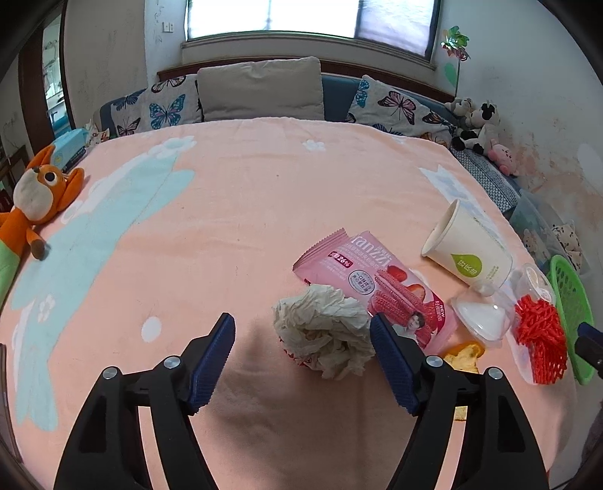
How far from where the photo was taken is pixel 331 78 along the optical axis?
89.4cm

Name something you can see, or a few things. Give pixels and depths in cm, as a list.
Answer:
- pink wrapper [371, 286]: 15.4 cm

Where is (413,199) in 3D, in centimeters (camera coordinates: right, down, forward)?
(15.1, -7.5, 27.9)

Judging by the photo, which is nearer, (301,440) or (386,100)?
(301,440)

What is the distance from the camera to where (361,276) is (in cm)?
15.9

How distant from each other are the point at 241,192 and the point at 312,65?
3.175ft

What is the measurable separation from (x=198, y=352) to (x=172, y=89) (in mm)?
1253

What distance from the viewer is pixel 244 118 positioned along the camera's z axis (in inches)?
35.63

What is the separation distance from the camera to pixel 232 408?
0.118 m

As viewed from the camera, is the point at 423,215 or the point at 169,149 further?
the point at 169,149

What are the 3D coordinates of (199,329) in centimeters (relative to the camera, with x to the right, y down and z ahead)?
(-7.4, 5.3, 15.0)

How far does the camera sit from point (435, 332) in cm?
13.9

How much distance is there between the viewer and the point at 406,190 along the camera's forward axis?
292mm

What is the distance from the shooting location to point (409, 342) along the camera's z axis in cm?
8.3

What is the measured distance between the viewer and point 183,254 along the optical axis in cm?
19.2

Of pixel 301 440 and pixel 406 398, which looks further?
pixel 301 440

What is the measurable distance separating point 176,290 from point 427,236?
0.851ft

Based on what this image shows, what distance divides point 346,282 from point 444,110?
1.418 m
